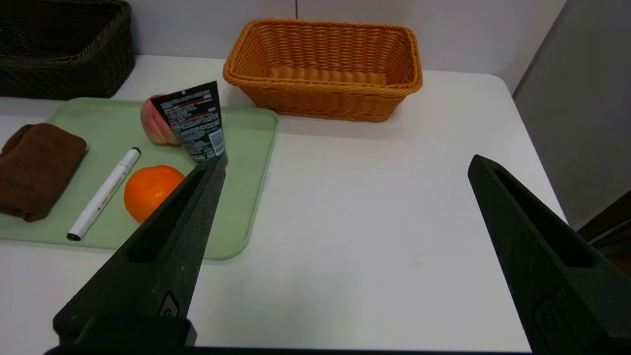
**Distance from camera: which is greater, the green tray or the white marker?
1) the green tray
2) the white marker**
1)

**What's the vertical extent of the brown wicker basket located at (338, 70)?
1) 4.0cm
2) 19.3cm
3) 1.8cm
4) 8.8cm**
4)

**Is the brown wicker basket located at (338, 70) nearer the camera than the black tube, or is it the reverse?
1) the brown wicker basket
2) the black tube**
2)

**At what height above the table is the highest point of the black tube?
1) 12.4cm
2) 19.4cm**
1)

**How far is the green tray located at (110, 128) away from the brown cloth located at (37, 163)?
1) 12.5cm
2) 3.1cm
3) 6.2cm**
1)

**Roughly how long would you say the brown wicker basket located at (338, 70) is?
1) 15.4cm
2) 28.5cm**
2)

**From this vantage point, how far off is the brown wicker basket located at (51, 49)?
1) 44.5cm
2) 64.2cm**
2)

